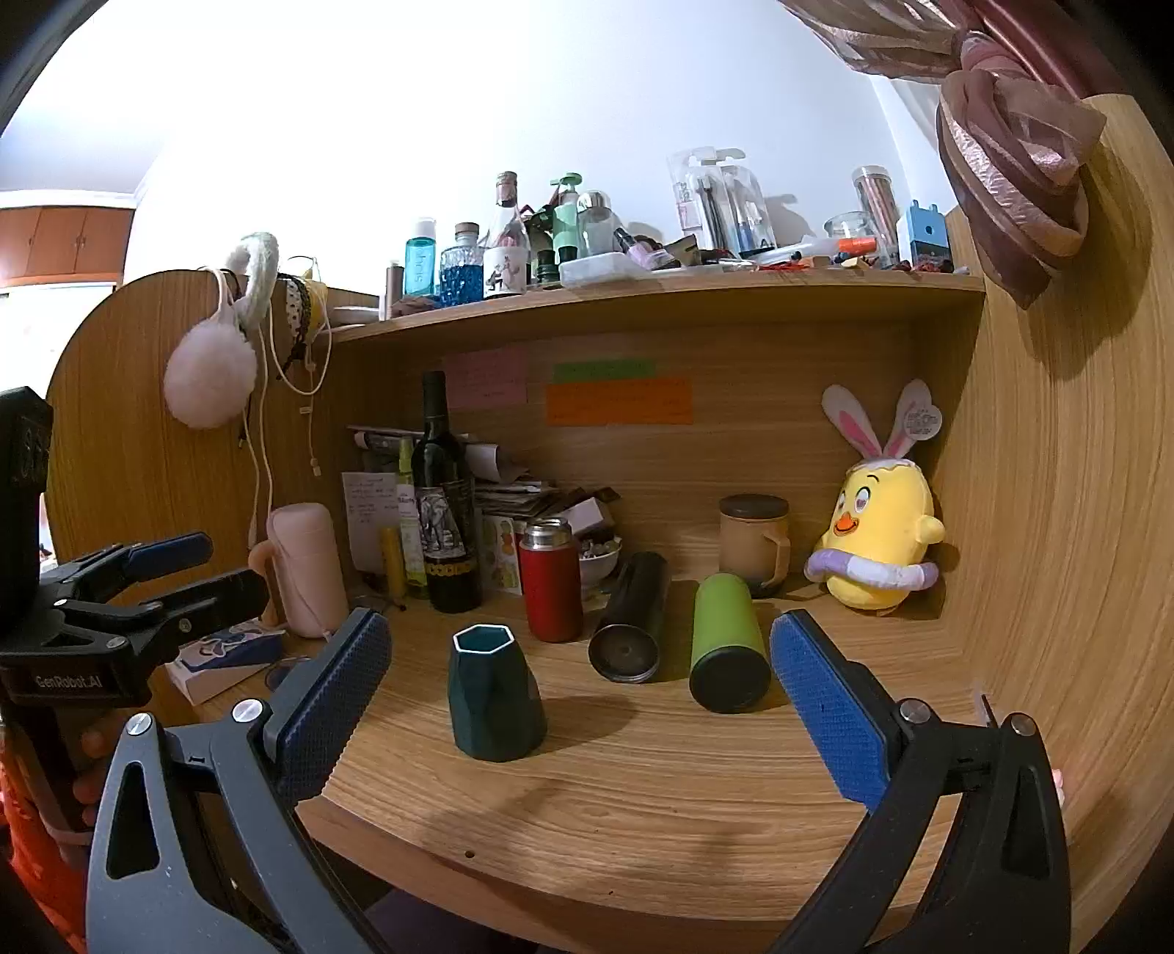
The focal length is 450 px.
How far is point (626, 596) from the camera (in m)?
0.433
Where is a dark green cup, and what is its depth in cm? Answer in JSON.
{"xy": [496, 694], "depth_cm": 28.1}
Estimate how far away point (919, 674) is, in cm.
30.9
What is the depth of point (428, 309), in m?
0.488
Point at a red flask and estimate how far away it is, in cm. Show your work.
Position in the image: (551, 580)
Endpoints: (545, 518), (556, 643)
Apparent size = sqrt((556 - 545)**2 + (643 - 518)**2) = 125 px
Real size ~ 13.4 cm
Distance = focal length * real size / apparent size = 450 * 13.4 / 125 = 48.2 cm
